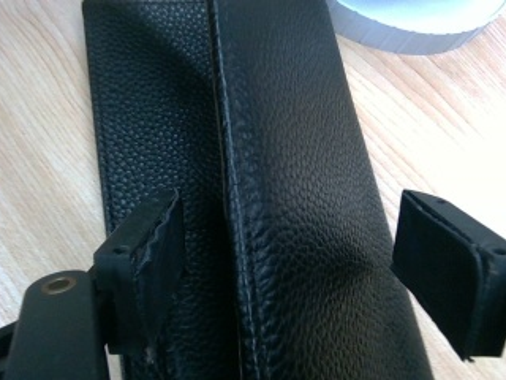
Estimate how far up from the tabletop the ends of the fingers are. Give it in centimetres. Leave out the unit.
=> 2.2
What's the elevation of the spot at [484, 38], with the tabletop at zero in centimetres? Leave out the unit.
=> 0.0
